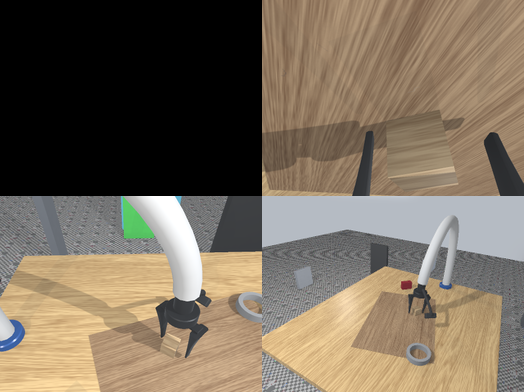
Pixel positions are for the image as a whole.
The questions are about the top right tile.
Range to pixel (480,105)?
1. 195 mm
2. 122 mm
2
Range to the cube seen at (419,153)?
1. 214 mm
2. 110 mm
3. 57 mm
2
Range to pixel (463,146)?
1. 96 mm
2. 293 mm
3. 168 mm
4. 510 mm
3
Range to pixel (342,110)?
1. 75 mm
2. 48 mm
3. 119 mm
3
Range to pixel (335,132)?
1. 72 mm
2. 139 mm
2
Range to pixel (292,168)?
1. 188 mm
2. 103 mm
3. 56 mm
1
